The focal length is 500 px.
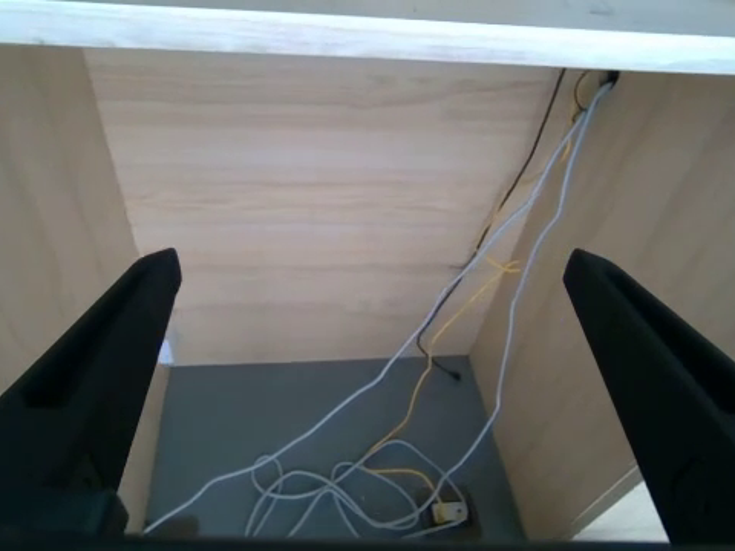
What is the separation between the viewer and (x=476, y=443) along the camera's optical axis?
44.73 inches

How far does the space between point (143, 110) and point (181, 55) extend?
0.103 meters

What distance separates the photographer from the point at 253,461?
104.9 cm

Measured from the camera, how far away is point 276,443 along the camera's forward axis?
1079mm

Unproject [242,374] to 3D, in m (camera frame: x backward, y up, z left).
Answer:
(-1.165, -0.233, 0.293)

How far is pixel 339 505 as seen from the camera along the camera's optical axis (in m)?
1.023

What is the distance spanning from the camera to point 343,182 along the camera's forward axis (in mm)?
875

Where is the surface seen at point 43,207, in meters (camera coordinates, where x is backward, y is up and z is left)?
(-0.551, 0.076, 0.364)

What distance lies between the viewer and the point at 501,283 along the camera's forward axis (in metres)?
1.110

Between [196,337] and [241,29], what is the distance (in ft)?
3.134

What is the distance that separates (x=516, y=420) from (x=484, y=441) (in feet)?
0.388

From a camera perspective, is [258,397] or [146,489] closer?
[146,489]

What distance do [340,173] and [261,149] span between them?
0.456ft

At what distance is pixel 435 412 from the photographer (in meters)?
1.172

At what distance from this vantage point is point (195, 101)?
2.404 ft

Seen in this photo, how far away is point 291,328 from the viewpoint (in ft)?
3.692

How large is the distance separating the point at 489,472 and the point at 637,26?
101.9 cm

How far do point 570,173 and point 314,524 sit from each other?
806mm

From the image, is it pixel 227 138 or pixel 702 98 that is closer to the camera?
pixel 702 98

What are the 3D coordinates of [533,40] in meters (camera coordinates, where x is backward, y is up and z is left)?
(-0.262, 0.117, -0.082)

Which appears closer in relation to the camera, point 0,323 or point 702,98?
point 0,323

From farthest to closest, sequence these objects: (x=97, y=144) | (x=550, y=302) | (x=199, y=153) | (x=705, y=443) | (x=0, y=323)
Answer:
(x=550, y=302), (x=199, y=153), (x=97, y=144), (x=0, y=323), (x=705, y=443)

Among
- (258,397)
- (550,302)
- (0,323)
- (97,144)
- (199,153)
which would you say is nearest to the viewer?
(0,323)
